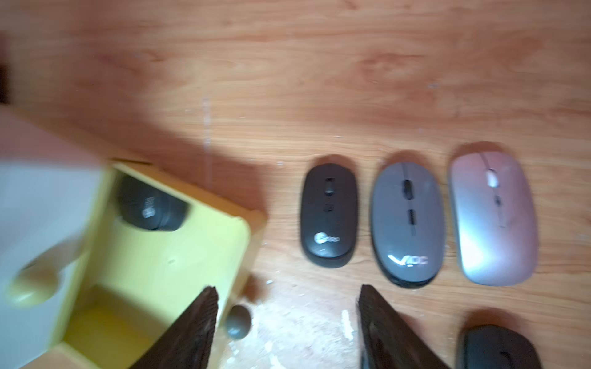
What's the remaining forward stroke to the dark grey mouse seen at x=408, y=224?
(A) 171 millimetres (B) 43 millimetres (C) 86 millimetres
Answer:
C
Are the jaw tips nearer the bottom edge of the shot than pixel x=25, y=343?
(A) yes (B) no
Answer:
B
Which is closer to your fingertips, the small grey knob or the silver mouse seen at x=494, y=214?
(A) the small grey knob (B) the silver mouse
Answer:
A
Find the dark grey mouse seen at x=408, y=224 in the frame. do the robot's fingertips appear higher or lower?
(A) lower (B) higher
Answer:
A
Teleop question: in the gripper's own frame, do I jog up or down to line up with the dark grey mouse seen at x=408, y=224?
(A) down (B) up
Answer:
A
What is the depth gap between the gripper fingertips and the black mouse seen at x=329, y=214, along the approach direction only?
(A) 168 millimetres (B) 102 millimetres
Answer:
B
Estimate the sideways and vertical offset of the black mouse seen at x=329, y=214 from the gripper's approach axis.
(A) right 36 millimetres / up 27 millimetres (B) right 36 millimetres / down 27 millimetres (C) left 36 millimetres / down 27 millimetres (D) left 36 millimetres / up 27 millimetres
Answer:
B
